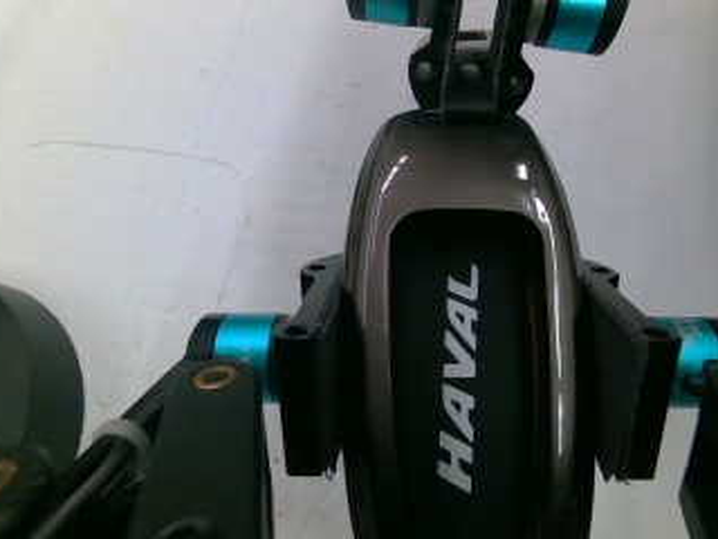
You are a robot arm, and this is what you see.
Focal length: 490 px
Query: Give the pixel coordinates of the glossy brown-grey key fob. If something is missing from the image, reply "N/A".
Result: column 458, row 371
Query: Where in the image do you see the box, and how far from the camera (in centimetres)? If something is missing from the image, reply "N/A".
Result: N/A
